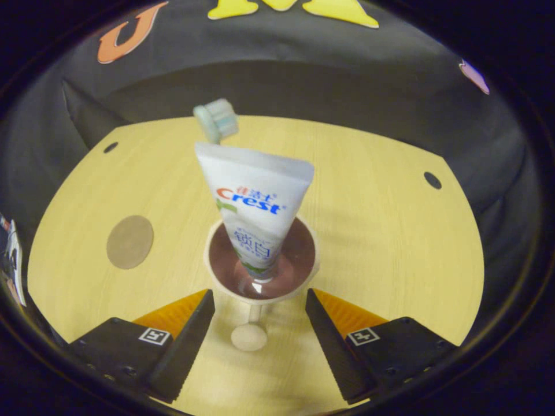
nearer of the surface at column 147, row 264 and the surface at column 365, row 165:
the surface at column 147, row 264
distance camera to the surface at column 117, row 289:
17 centimetres
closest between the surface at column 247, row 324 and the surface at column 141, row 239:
the surface at column 247, row 324
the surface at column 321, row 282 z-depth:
20 centimetres
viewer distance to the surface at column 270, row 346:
15 centimetres
